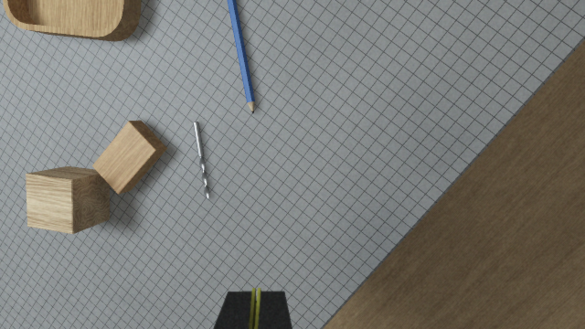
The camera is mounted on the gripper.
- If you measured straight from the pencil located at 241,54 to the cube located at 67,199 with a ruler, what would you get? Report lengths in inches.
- Approx. 8.2in.
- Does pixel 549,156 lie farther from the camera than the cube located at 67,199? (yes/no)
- Yes.
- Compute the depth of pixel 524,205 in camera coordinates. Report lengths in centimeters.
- Approx. 106.3cm.
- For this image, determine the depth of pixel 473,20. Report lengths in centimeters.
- Approx. 31.0cm.
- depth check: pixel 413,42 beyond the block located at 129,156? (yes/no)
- No.
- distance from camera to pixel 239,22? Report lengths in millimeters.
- Approx. 349mm.
